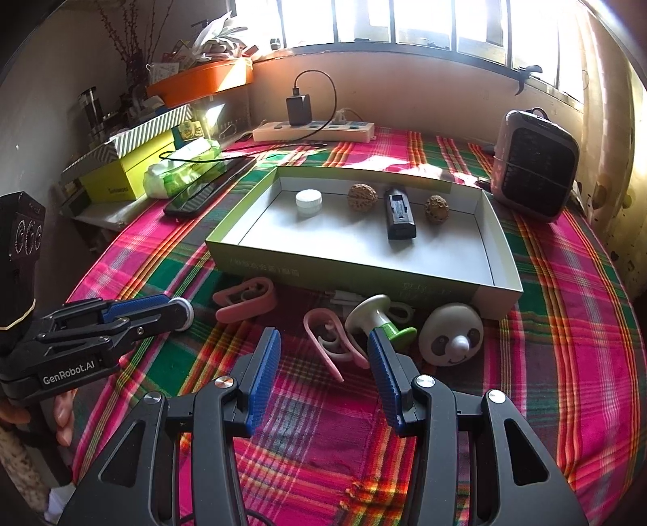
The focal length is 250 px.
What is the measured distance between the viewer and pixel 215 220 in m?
0.274

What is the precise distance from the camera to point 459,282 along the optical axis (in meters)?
0.139

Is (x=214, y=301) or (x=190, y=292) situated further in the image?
(x=190, y=292)

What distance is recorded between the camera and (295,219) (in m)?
0.254

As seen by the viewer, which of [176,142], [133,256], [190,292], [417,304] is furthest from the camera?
[176,142]

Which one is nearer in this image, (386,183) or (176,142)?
(386,183)

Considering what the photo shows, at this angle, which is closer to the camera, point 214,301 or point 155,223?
point 214,301

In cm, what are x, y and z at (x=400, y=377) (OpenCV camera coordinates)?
(2.8, 3.7, 7.9)

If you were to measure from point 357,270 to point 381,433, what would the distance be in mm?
101

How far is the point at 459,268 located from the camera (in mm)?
192

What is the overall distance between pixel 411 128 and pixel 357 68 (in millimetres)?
194

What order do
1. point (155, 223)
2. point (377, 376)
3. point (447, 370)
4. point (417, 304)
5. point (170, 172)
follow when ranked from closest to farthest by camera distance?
point (377, 376)
point (447, 370)
point (417, 304)
point (155, 223)
point (170, 172)

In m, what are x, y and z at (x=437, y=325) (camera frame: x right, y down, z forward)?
(0.069, 0.032, 0.135)

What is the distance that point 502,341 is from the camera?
5.63 inches

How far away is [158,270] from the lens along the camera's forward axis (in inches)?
8.81

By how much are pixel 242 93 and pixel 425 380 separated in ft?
2.324

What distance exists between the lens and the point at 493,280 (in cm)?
17.8

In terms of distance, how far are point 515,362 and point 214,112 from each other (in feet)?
2.226

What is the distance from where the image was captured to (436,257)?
0.203m

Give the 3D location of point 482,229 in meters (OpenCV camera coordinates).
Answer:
(0.165, -0.044, 0.215)

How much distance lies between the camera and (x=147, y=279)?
0.216 metres

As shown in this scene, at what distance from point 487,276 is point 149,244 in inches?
14.56

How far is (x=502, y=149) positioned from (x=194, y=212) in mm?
392
